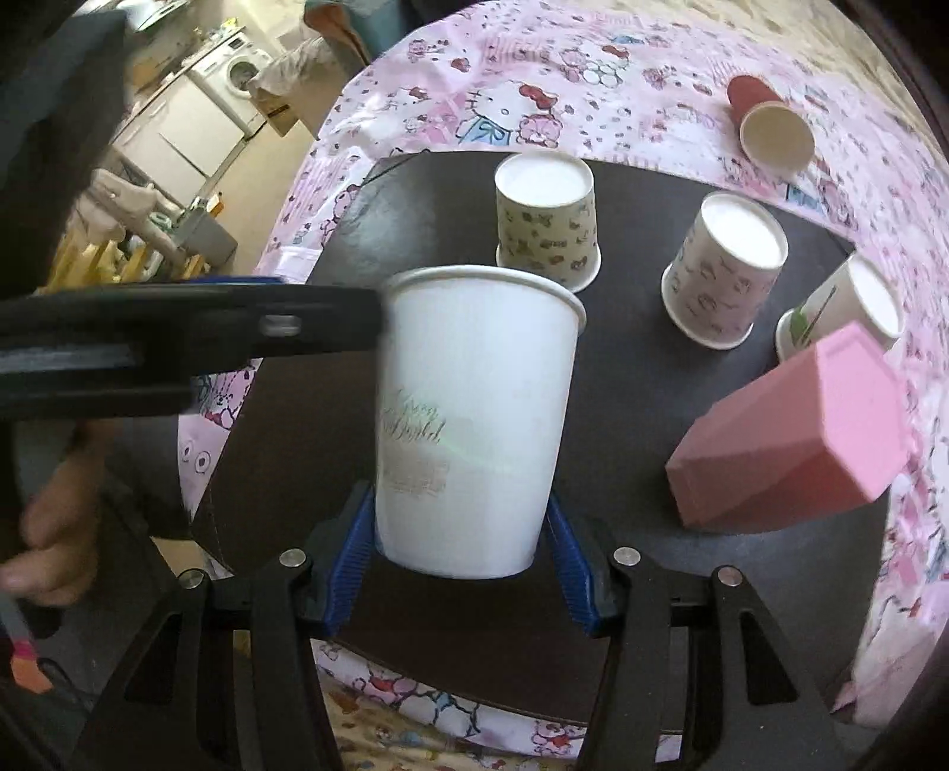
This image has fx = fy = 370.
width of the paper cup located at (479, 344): 0.055 m
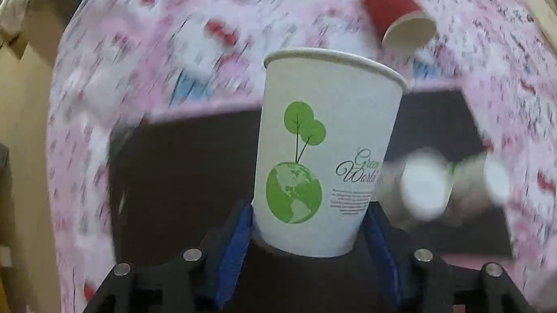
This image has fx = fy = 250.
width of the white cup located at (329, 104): 0.053 m
